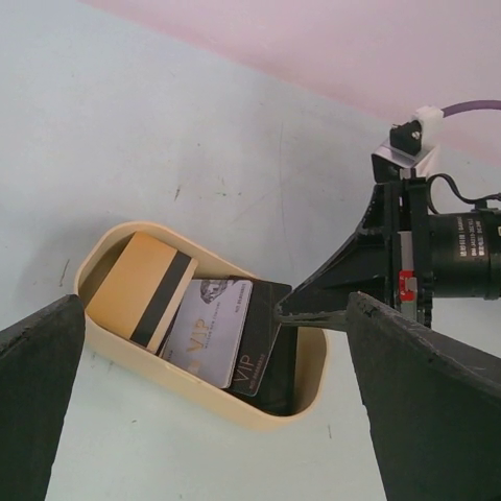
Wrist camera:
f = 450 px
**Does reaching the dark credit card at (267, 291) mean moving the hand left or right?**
Right.

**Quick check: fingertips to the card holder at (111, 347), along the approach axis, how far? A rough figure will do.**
~6 cm.

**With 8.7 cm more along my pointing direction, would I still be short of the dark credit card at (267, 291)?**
Yes.

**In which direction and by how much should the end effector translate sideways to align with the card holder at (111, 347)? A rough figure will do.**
Left 7 cm.

